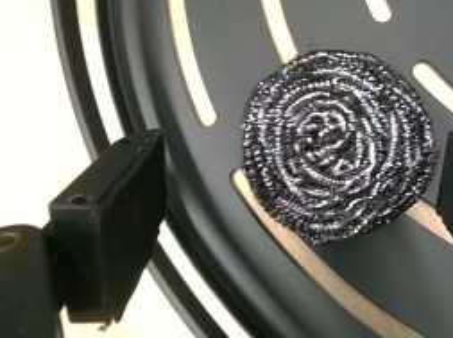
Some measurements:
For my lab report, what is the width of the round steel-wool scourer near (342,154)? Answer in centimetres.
5.5
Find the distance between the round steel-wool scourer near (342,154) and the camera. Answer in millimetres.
109
